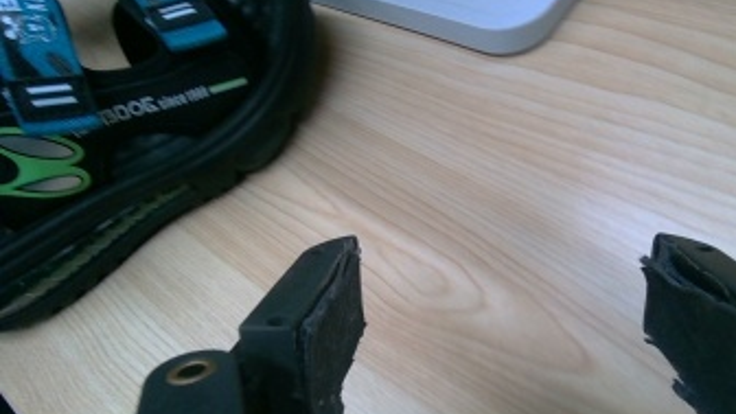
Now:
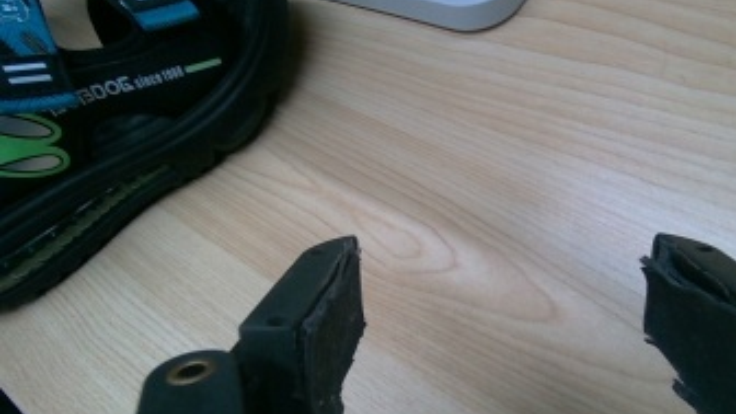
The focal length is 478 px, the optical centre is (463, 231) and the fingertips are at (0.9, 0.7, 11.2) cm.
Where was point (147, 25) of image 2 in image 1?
[174, 45]
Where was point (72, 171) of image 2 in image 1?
[92, 191]
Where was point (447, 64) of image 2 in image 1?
[477, 89]
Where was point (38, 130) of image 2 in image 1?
[60, 151]
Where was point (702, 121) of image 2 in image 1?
out of view
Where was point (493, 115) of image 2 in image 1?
[524, 145]
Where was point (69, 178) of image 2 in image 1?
[89, 198]
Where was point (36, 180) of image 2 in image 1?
[56, 200]
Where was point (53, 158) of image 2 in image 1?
[74, 178]
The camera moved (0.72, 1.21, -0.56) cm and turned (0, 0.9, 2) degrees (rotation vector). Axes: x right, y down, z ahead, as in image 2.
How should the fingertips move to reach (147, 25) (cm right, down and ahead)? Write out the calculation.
Match in image 1: (174, 45)
Lens distortion: small
Without the rotation = (174, 45) rotated by (0, -0.9, -2) degrees = (157, 54)
Parallax in y = 54 - 25 = 29 px
Pixels from centre = 54 - 231 = -177 px
Depth = (focal length × move down - pixels from centre × move ahead) / parallax = (478 × 1.21 - (-177) × (-0.56)) / 29 = (578.38 - 99.12) / 29 = 479.26 / 29 = 16.5 cm
Right of the camera = (x - centre x) × depth / focal length = (147 - 463) × 16.5 / 478 = -10.9 cm
Down from the camera = (y - centre y) × depth / focal length = (25 - 231) × 16.5 / 478 = -7.1 cm
From the fingertips = (right, down, depth) - fingertips = (-10.9, -7.1, 16.5) - (0.9, 0.7, 11.2) = (-11.8, -7.8, 5.3) cm
Is that point where the fingertips would close? no
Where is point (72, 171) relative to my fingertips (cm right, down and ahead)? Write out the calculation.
Match in image 1: (92, 191)
Lens distortion: small
Without the rotation = (92, 191) rotated by (0, -0.9, -2) degrees = (79, 204)
Parallax in y = 204 - 171 = 33 px
Pixels from centre = 204 - 231 = -27 px
Depth = (focal length × move down - pixels from centre × move ahead) / parallax = (478 × 1.21 - (-27) × (-0.56)) / 33 = (578.38 - 15.12) / 33 = 563.26 / 33 = 17.1 cm
Right of the camera ≈ -14.2 cm
Down from the camera ≈ -2.2 cm
From the fingertips = (right, down, depth) - fingertips = (-14.2, -2.2, 17.1) - (0.9, 0.7, 11.2) = (-15.1, -2.9, 5.9) cm
Is that point where the fingertips would close? no
